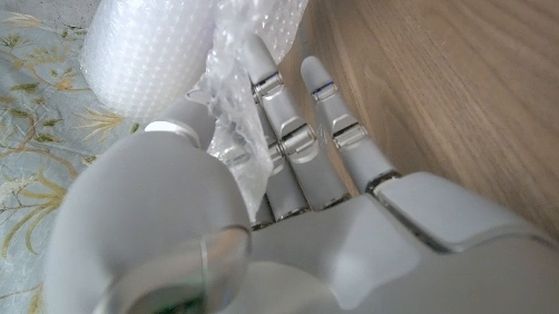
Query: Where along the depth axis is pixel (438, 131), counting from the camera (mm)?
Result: 176 mm from the camera.
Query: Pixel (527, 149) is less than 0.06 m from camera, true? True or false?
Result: false
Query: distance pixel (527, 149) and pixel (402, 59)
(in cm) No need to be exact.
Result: ~12 cm
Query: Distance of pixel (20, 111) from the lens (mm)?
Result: Depth: 474 mm.
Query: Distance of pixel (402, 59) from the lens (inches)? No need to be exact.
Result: Approximately 9 in.
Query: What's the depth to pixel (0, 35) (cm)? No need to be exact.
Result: It's 59 cm away.
